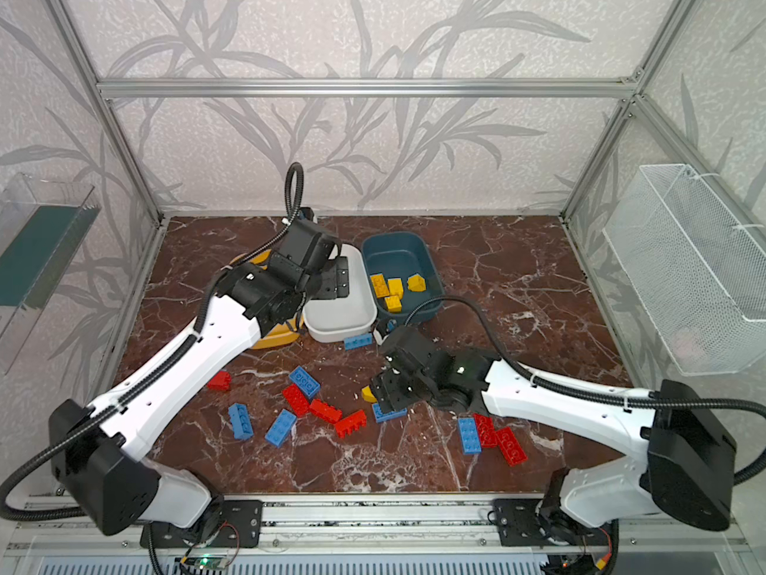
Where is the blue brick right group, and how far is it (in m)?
(469, 433), 0.839 m
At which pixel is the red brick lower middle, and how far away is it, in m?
(350, 425), 0.839 m
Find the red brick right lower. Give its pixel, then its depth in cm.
(512, 451), 81.3 cm
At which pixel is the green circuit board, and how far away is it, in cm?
(208, 567), 71.1 cm
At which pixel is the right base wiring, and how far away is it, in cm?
(583, 572), 71.7 cm
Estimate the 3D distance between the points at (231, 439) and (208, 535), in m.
0.179
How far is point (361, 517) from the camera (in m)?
0.772
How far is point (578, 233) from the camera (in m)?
1.246
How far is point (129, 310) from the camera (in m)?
1.082
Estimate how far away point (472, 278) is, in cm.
109.5
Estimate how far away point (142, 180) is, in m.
1.149
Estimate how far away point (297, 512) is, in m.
0.772
